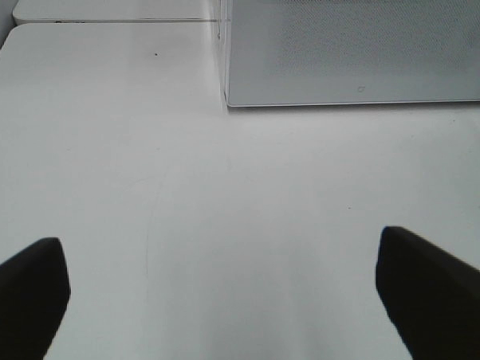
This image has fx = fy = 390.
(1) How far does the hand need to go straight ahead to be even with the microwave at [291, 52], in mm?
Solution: ~387 mm.
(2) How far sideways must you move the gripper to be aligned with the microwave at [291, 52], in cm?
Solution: Right by 8.6 cm.
